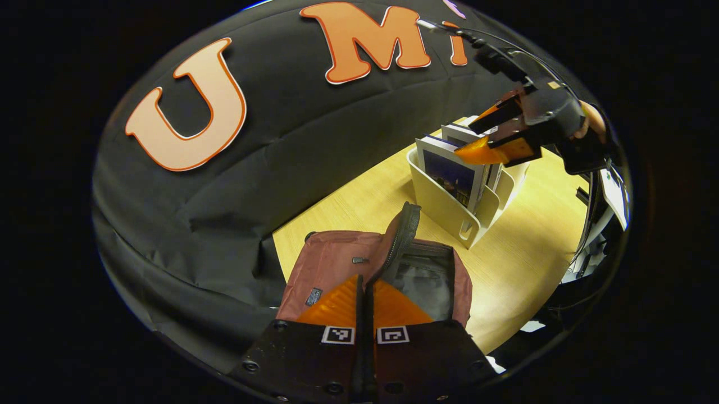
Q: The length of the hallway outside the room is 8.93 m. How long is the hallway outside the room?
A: 8.93 m
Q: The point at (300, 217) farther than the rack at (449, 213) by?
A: roughly 272mm
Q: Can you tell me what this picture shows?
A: It shows a fisheye view of a gripper holding the edge of a reddish bag on a wooden table, with a second gripper near some books in a cream holder.
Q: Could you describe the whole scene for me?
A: A light wooden table stands in front of a black fabric backdrop decorated with large orange letters. A reddish-brown bag and a cream holder with books sit on the table. One gripper with orange fingers is at the bag, while another reaches in from the right near the books.
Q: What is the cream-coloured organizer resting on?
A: The cream-coloured organizer is resting on a light wooden table.
